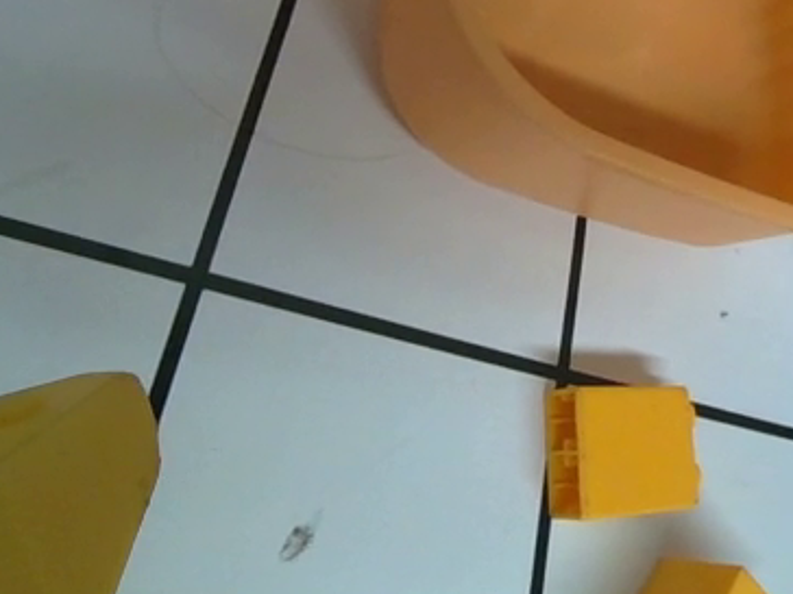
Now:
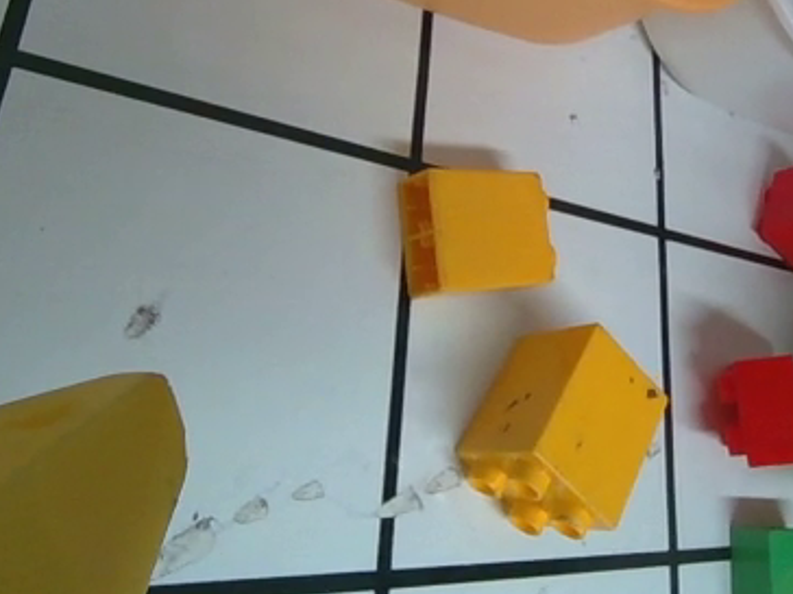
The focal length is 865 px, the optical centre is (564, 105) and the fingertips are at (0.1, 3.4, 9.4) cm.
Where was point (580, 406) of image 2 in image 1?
out of view
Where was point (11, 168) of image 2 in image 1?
[195, 390]
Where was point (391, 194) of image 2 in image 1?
[537, 405]
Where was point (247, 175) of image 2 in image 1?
[404, 389]
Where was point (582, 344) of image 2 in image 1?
[725, 590]
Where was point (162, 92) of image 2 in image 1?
[333, 308]
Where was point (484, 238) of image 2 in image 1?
[628, 461]
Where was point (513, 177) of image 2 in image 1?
[659, 392]
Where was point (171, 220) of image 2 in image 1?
[330, 439]
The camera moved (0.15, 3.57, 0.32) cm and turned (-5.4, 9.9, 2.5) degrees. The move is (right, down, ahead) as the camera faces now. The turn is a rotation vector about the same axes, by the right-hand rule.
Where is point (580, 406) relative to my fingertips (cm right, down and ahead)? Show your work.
In image 1: out of view, so can't triangulate
Depth by eye ≈ 21.0 cm
Right of the camera = (x - centre x) × depth / focal length = (580 - 564) × 21.0 / 865 = 0.4 cm
Down from the camera = (y - centre y) × depth / focal length = (406 - 105) × 21.0 / 865 = 7.3 cm
From the fingertips = (right, down, depth) - fingertips = (0.4, 7.3, 21.0) - (0.1, 3.4, 9.4) = (0.3, 3.9, 11.6) cm
Between the fingers? no
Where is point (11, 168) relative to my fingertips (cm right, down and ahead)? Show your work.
In image 1: (195, 390)
Lens distortion: small
Without the rotation = (195, 390) rotated by (5.4, -9.9, -2.5) degrees = (29, 344)
Disparity in y = 344 - 168 = 176 px
Pixels from centre = 344 - 105 = 239 px
Depth = (focal length × move down - pixels from centre × move ahead) / disparity = (865 × 3.57 - 239 × 0.32) / 176 = (3088.05 - 76.48) / 176 = 3011.57 / 176 = 17.1 cm
Right of the camera ≈ -11.1 cm
Down from the camera ≈ 1.3 cm
From the fingertips = (right, down, depth) - fingertips = (-11.1, 1.3, 17.1) - (0.1, 3.4, 9.4) = (-11.2, -2.1, 7.7) cm
Between the fingers? no
